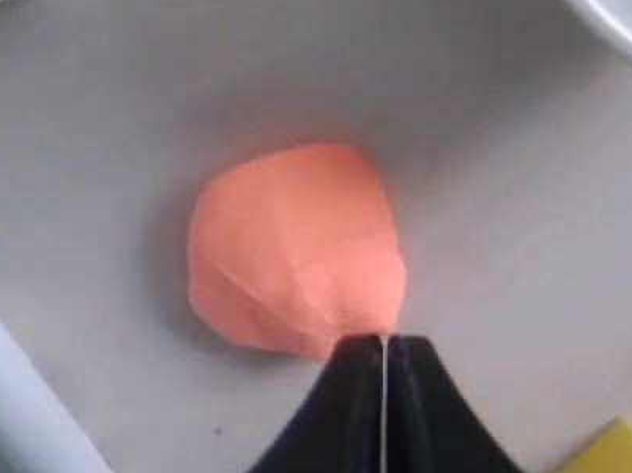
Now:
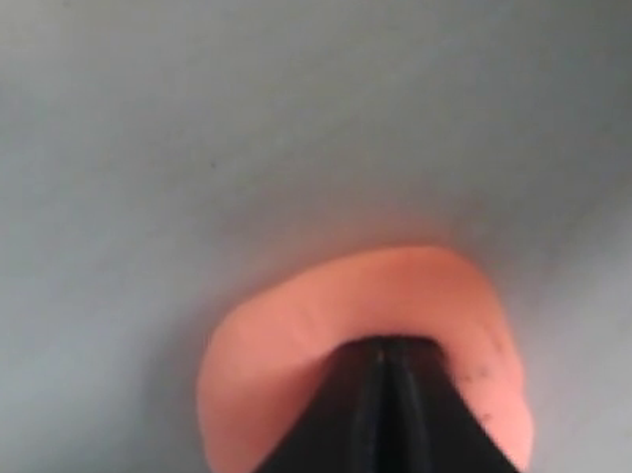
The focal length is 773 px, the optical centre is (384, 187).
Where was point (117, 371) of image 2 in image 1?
[120, 229]
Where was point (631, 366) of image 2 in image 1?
[480, 243]
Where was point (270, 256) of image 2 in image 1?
[233, 148]
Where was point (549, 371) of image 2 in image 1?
[424, 244]
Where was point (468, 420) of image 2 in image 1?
on the gripper
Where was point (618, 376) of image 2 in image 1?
[472, 250]
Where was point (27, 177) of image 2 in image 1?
[72, 81]
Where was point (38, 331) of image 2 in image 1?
[67, 195]
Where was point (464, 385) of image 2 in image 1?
[364, 245]
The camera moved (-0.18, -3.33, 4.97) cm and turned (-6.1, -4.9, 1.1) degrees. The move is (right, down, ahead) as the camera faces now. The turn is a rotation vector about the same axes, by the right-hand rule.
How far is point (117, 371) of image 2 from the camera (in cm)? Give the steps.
Same point in image 1: (120, 229)
Lens distortion: small
With the camera's turn undone = (120, 229) rotated by (6.1, 4.9, -1.1) degrees = (192, 151)
Disparity in y = 151 - 371 = -220 px
Pixels from centre = 151 - 187 = -36 px
Depth = (focal length * move down - pixels from centre * move ahead) / disparity = (773 * (-3.33) - (-36) * 4.97) / (-220) = (-2574.09 - (-178.92)) / (-220) = -2395.17 / (-220) = 10.9 cm
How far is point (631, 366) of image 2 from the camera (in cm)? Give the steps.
Same point in image 1: (480, 243)
Lens distortion: small
With the camera's turn undone = (480, 243) rotated by (6.1, 4.9, -1.1) degrees = (548, 158)
Disparity in y = 158 - 366 = -208 px
Pixels from centre = 158 - 187 = -29 px
Depth = (focal length * move down - pixels from centre * move ahead) / disparity = (773 * (-3.33) - (-29) * 4.97) / (-208) = (-2574.09 - (-144.13)) / (-208) = -2429.96 / (-208) = 11.7 cm
